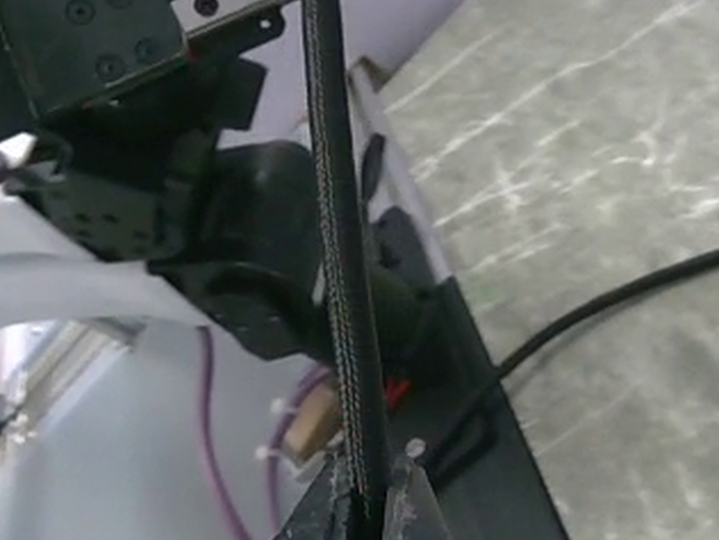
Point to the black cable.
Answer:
(342,222)

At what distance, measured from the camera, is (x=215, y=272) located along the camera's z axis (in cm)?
39.3

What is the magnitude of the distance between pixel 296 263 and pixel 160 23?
18.5cm

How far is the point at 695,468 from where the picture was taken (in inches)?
13.06

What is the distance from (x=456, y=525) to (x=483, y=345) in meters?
0.096

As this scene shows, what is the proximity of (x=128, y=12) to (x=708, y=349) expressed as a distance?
0.832 ft

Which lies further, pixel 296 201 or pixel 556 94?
pixel 556 94

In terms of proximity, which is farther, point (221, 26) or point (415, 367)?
point (415, 367)

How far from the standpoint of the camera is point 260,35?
0.244 m

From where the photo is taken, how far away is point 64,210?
0.372m

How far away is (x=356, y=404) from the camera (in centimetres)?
12.4

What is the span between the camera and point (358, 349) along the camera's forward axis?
0.125m

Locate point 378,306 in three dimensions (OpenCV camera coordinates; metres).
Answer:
(0.010, 0.019, 0.456)

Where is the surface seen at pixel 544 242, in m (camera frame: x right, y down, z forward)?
(0.095, -0.014, 0.461)

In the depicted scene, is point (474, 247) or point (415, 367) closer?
point (415, 367)

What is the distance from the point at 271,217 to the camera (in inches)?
15.73

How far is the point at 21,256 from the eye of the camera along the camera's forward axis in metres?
0.446

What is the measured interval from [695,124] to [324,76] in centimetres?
33.2
